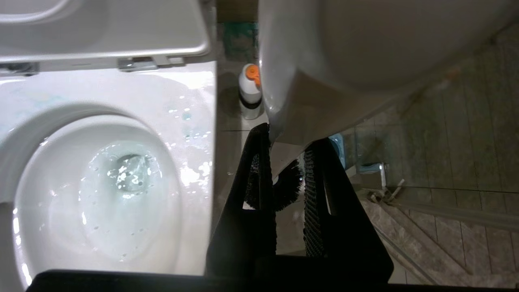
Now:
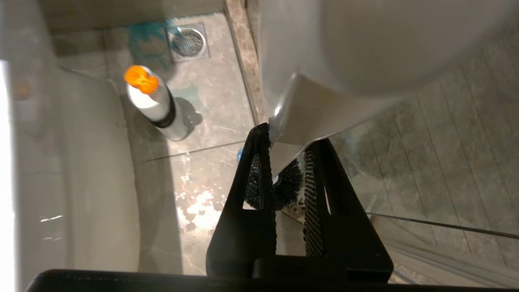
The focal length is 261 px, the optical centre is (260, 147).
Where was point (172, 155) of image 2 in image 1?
[243, 130]
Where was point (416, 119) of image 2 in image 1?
[441, 138]
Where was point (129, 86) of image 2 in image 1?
[245, 77]
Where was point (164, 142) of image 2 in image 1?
[239, 119]
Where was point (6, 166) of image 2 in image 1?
[213, 119]
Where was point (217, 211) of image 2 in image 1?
hidden
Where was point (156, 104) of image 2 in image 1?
[258, 92]
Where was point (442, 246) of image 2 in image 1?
[440, 242]
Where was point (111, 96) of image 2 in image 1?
hidden
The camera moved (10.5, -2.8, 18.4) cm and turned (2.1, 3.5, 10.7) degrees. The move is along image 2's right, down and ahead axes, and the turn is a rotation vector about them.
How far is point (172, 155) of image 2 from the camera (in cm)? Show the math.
In image 1: (243, 130)
Lens distortion: small
With the camera's turn undone = (243, 130) rotated by (-2.1, -3.5, -10.7) degrees = (225, 144)
Disparity in x = 225 - 172 = 53 px
Pixels from centre = 225 - 260 = -35 px
Depth = (focal length * move right - pixels from centre * move ahead) / disparity = (261 * 10.5 - (-35) * 18.4) / 53 = (2740.5 - (-644)) / 53 = 3384.5 / 53 = 63.9 cm
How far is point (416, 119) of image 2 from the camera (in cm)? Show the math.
In image 1: (441, 138)
Lens distortion: small
With the camera's turn undone = (441, 138) rotated by (-2.1, -3.5, -10.7) degrees = (414, 117)
Disparity in x = 414 - 416 = -2 px, too small to triangulate
Estimated depth: about 70.8 cm
